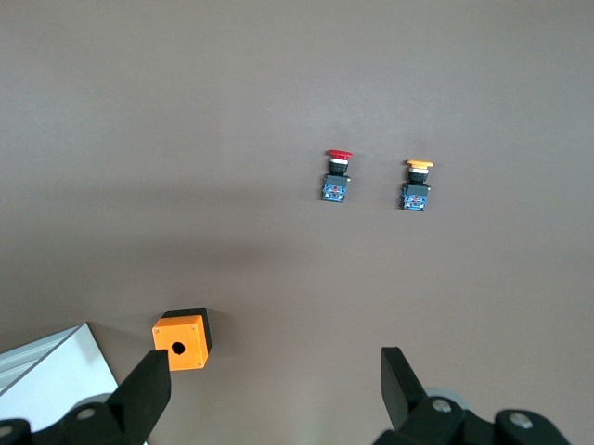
The orange box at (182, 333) — how far ahead of the fingertips along the approach axis?
A) 20 cm B) 10 cm C) 74 cm D) 38 cm
Answer: D) 38 cm
Do you need to move left to be aligned with the orange box?
A) No B) Yes
Answer: B) Yes
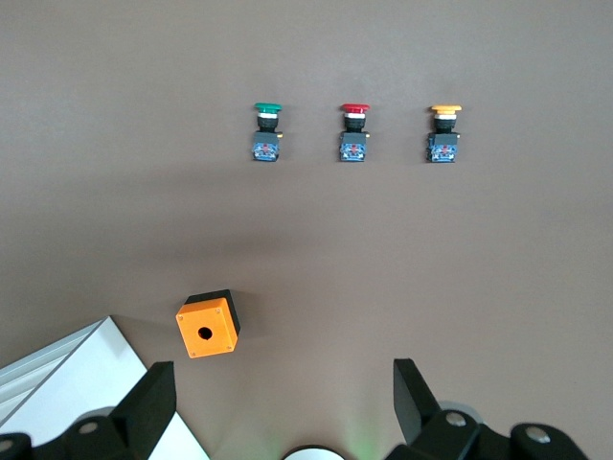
The orange box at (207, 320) — how far ahead of the fingertips along the approach axis?
A) 38 cm B) 26 cm
Answer: A) 38 cm
Do you need to move left to be aligned with the orange box?
A) No B) Yes
Answer: B) Yes
